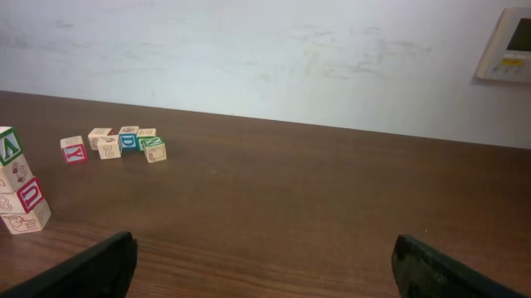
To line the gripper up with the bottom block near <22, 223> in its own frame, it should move 270 mm to the left and 130 mm down.
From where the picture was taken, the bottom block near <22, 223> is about 299 mm away.
